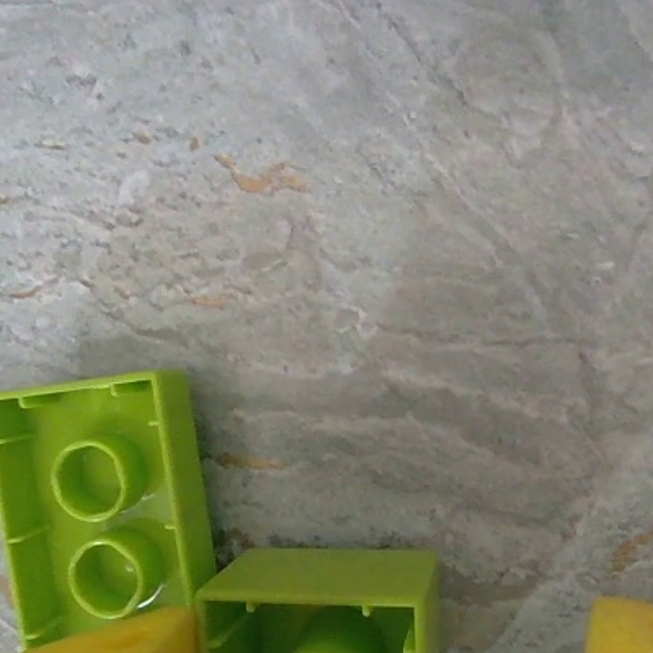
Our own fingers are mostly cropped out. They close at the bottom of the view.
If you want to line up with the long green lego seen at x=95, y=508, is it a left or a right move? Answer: Left.
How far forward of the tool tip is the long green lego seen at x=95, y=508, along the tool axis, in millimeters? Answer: Around 16 mm.
